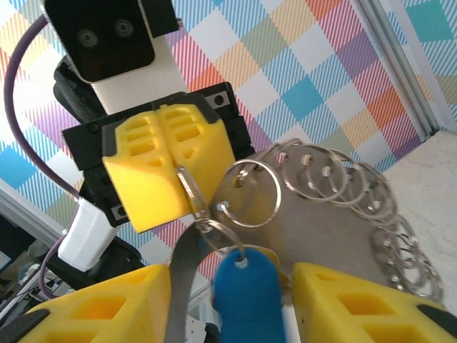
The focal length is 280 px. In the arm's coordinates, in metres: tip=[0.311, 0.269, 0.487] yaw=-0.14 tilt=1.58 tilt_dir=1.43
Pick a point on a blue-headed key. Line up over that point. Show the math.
Blue-headed key: pixel (246, 300)
Spot straight below the gripper: (229, 278)
Gap right in the picture ≈ 0.003 m
Gap up in the picture ≈ -0.006 m
Picture right, in the arm's axes = (cos(yaw), sin(yaw)) = (cos(-0.14), sin(-0.14)) = (0.990, -0.140)
Picture up, in the arm's axes = (-sin(yaw), cos(yaw)) = (0.140, 0.990)
Move = gap right * picture right + gap up * picture up = 0.003 * (0.990, -0.140) + (-0.006) * (0.140, 0.990) = (0.002, -0.006) m
Goal = tip + move = (0.311, 0.269) + (0.002, -0.006) = (0.313, 0.263) m
Length of the move = sqrt(0.002^2 + (-0.006)^2) = 0.006 m
Lined up already (within 0.02 m)? 0.006 < 0.02, so yes
